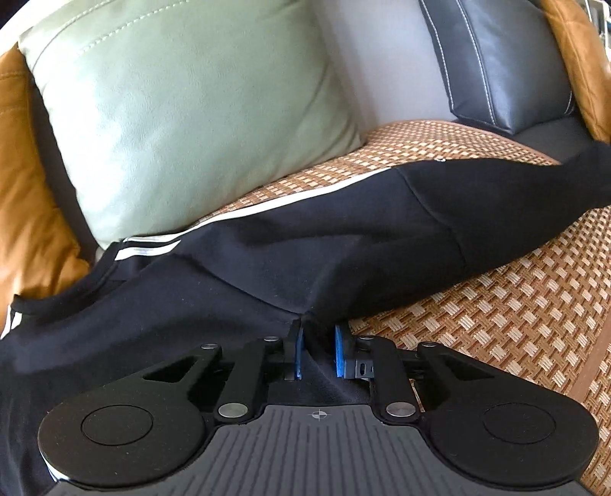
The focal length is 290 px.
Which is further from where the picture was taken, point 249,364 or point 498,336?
point 498,336

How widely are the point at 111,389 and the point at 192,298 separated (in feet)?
0.409

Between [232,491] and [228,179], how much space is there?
12.73 inches

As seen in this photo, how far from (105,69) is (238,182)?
0.224 m

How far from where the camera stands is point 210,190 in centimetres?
31.5

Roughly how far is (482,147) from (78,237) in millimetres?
534

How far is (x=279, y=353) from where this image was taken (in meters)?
0.096

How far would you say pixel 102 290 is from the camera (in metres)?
0.243

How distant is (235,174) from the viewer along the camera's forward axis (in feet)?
1.052

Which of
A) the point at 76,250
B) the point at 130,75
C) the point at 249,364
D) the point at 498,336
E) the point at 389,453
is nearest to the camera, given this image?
the point at 389,453

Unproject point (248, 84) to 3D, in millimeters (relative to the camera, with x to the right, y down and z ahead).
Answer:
(-75, -195, 281)

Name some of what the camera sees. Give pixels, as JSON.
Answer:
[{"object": "black shirt", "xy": [343, 244]}]

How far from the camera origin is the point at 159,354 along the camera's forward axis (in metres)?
0.157

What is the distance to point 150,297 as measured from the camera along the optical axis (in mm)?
186

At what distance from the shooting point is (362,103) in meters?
0.490

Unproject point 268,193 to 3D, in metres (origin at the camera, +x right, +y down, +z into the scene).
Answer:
(-0.052, -0.070, 0.323)

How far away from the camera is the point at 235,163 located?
314mm

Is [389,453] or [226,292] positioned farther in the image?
[226,292]
